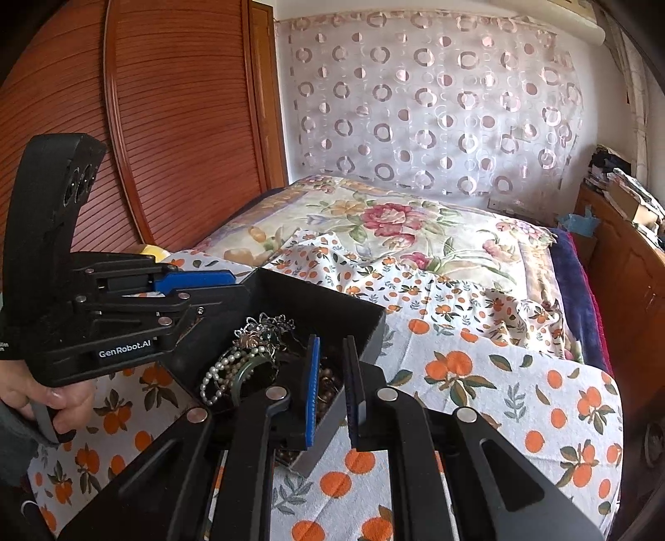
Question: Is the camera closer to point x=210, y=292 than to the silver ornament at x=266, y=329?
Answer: Yep.

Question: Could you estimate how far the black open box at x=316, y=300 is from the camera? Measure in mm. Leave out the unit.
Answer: 212

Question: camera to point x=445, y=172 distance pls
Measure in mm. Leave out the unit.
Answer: 1664

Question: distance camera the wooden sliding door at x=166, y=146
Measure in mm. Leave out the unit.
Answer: 702

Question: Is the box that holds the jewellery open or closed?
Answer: The box is open.

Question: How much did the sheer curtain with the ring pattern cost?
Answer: The price of the curtain cannot be determined from the photo.

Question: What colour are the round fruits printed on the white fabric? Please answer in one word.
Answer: Orange

